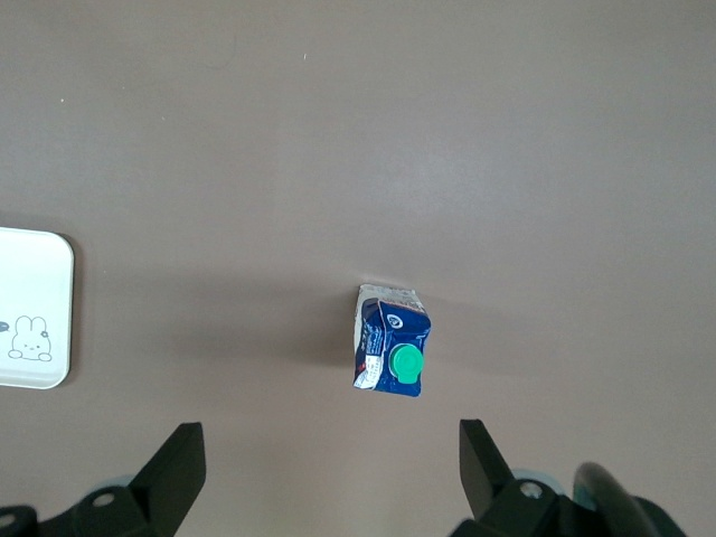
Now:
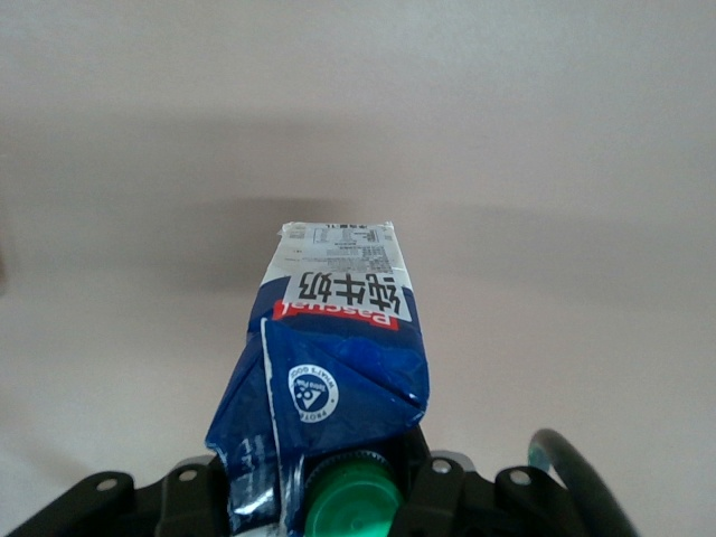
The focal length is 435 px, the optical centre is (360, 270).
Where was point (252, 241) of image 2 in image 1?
[278, 338]
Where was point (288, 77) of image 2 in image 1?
[313, 221]
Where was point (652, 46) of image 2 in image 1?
[558, 204]
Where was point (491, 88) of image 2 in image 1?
[454, 229]
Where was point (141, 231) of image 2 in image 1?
[193, 329]
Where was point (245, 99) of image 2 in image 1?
[282, 235]
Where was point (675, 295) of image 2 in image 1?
[615, 385]
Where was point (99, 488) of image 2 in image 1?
on the gripper
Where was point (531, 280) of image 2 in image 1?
[498, 371]
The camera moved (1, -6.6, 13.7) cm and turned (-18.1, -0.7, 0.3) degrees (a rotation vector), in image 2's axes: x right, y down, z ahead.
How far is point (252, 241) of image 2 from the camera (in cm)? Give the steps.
Match in image 1: (278, 338)
Lens distortion: small
Without the rotation = (278, 338) rotated by (18.1, 0.7, -0.3) degrees = (283, 200)
Parallax in y = 200 - 241 = -41 px
Pixels from centre = 200 - 270 = -70 px
Depth = (focal length * move down - pixels from centre * move ahead) / parallax = (435 * (-6.6) - (-70) * 13.7) / (-41) = (-2871 - (-959)) / (-41) = -1912 / (-41) = 46.6 cm
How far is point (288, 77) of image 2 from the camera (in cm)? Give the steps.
Match in image 1: (313, 221)
Lens distortion: small
Without the rotation = (313, 221) rotated by (18.1, 0.7, -0.3) degrees = (314, 72)
Parallax in x = 314 - 288 = 26 px
Pixels from centre = 314 - 360 = -46 px
Depth = (focal length * move right - pixels from centre * move ahead) / parallax = (435 * 1 - (-46) * 13.7) / 26 = (435 - (-630.2)) / 26 = 1065.2 / 26 = 41.0 cm
